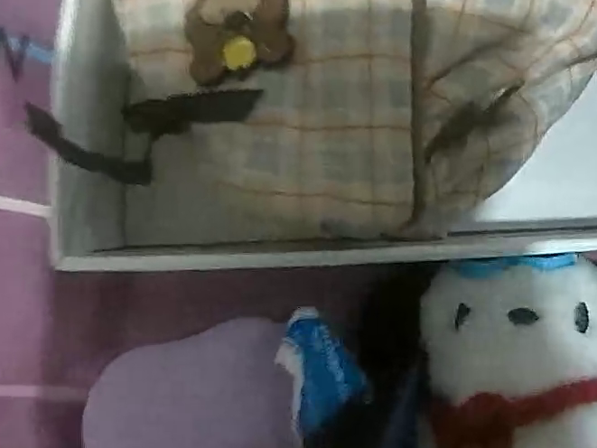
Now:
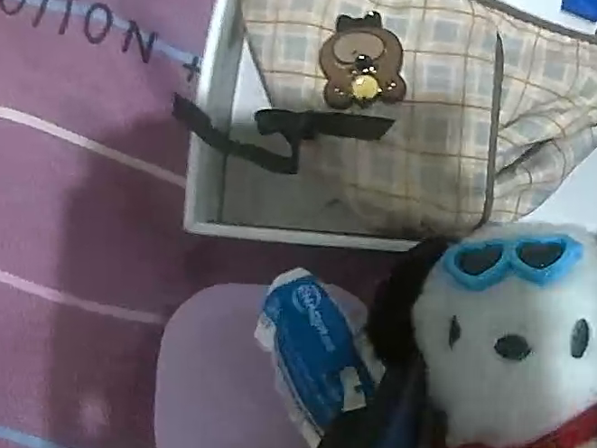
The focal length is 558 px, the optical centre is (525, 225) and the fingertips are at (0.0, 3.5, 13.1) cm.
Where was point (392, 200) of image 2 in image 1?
[277, 200]
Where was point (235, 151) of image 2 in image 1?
[90, 163]
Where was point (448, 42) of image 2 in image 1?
out of view
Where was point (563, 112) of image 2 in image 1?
[518, 50]
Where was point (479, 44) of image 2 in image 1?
out of view
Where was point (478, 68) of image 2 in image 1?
[387, 4]
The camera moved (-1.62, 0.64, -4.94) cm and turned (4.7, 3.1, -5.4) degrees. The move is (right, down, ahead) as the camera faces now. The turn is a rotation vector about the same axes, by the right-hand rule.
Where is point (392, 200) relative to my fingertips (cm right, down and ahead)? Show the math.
Match in image 1: (277, 200)
Lens distortion: large, but it has little effect on this depth
With the camera's turn undone = (277, 200) rotated by (-4.7, -3.1, 5.4) degrees = (242, 220)
Parallax in x = 242 - 392 = -150 px
Pixels from centre = 242 - 525 = -283 px
Depth = (focal length * move right - pixels from centre * move ahead) / parallax = (558 * (-1.62) - (-283) * (-4.94)) / (-150) = (-903.96 - 1398.02) / (-150) = -2301.98 / (-150) = 15.3 cm
Right of the camera = (x - centre x) * depth / focal length = (392 - 525) * 15.3 / 558 = -3.6 cm
Down from the camera = (y - centre y) * depth / focal length = (200 - 225) * 15.3 / 558 = -0.7 cm
Offset = (right, down, depth) - fingertips = (-3.6, -0.7, 15.3) - (0.0, 3.5, 13.1) = (-3.6, -4.2, 2.2) cm
Is that point where the fingertips would close? no
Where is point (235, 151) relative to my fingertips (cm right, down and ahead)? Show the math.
Match in image 1: (90, 163)
Lens distortion: too large to triangulate
Estimated depth: about 14.2 cm
Right of the camera: about -8.2 cm
Down from the camera: about -2.1 cm
Offset = (right, down, depth) - fingertips = (-8.2, -2.1, 14.2) - (0.0, 3.5, 13.1) = (-8.2, -5.6, 1.1) cm
Is that point where the fingertips would close? no
